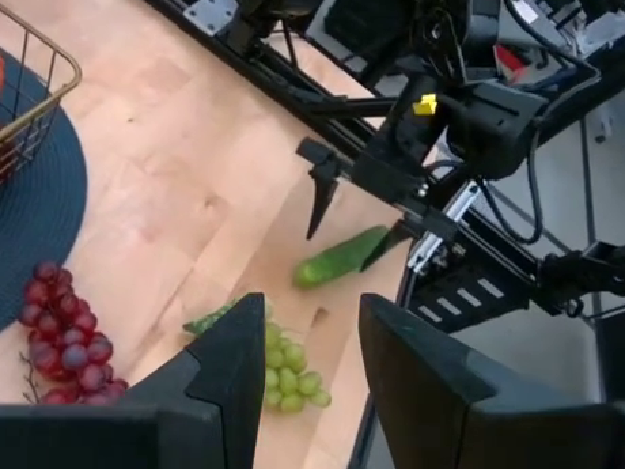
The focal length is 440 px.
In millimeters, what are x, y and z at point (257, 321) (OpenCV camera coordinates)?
(-11, 18, 89)

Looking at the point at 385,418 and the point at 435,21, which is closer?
the point at 385,418

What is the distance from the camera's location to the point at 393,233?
46.4 centimetres

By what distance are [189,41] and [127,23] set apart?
0.275ft

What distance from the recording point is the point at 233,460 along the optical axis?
0.07m

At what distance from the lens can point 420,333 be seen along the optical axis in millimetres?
83

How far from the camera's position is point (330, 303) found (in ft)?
1.68

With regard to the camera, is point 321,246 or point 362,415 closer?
point 362,415

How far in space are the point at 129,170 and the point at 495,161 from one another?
1.206 feet

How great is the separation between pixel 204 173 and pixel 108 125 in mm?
116

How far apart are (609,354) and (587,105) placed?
7.453 ft

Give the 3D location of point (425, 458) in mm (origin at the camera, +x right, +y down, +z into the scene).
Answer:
(18, 36, 72)

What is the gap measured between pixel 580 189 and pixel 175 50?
3.39 metres

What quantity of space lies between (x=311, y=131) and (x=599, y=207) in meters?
3.34

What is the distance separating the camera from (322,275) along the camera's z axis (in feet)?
1.59

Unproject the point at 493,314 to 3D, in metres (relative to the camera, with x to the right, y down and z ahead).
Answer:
(0.298, 0.134, 0.759)

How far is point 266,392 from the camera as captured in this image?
38.5cm

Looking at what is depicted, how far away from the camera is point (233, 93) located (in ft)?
1.94

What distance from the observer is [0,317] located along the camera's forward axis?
32.2cm

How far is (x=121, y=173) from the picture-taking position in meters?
0.44

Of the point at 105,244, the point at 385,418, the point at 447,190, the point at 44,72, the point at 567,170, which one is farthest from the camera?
the point at 567,170

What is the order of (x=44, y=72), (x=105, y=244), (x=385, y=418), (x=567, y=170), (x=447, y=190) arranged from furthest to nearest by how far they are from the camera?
(x=567, y=170), (x=447, y=190), (x=44, y=72), (x=105, y=244), (x=385, y=418)

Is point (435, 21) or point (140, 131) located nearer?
point (435, 21)
